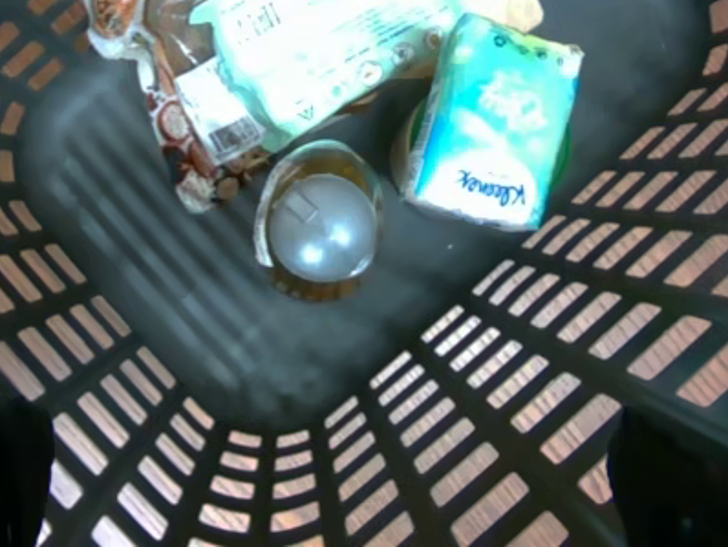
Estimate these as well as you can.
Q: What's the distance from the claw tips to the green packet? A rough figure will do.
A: 228 mm
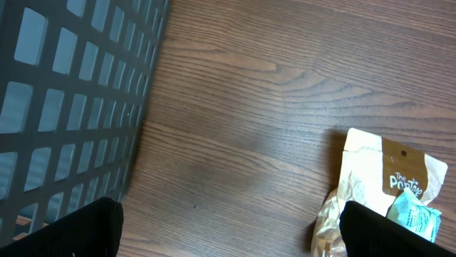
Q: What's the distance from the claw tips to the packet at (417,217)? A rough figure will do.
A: 247 mm
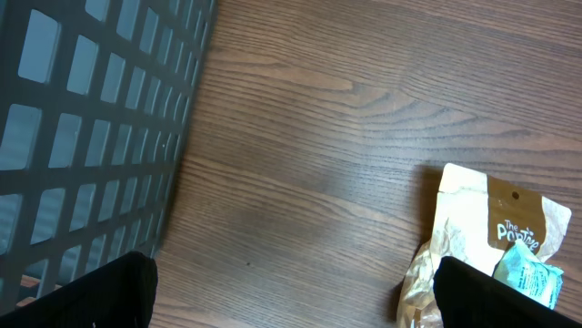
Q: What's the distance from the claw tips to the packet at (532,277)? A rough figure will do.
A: 247 mm
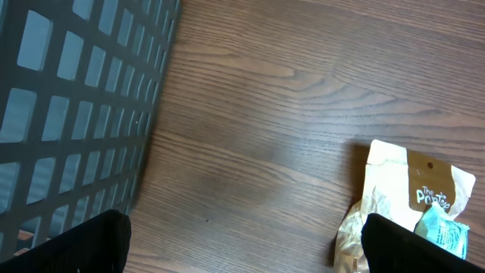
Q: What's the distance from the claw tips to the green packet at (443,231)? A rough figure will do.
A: 247 mm
